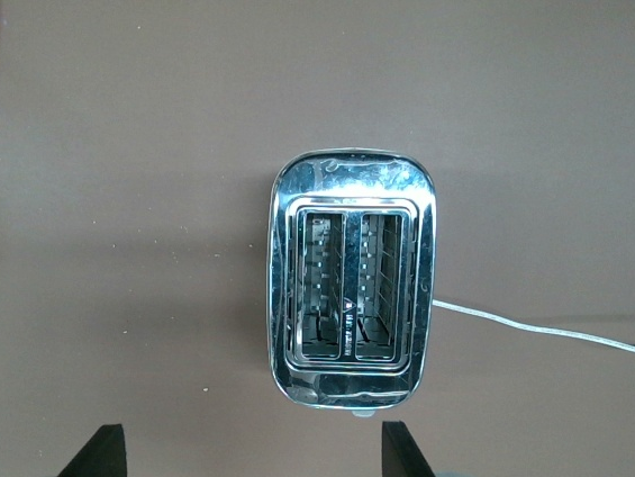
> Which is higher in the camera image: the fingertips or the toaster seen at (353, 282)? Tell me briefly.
In the camera image, the toaster seen at (353, 282) appears higher than the fingertips.
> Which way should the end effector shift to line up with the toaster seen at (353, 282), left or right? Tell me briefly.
Right, that's it.
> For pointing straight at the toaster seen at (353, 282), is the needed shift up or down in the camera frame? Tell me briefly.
In the picture, up.
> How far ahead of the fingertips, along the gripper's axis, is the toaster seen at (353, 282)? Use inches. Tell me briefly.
9.7 inches or so.
